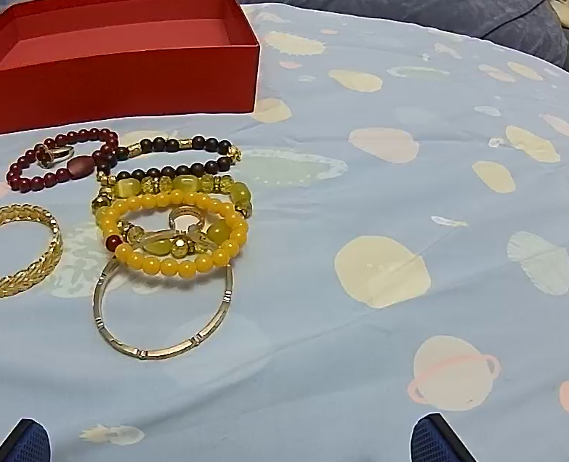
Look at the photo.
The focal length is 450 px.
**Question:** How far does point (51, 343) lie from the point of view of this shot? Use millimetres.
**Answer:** It's roughly 155mm from the lens.

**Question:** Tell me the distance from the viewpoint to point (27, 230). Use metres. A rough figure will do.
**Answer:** 0.20m, roughly.

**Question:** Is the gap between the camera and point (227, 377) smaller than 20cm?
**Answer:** Yep

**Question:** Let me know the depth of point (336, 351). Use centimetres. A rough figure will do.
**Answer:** Estimated at 17cm.

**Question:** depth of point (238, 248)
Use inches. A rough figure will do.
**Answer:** Estimated at 7in.

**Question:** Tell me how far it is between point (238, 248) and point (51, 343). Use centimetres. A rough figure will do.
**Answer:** About 9cm.

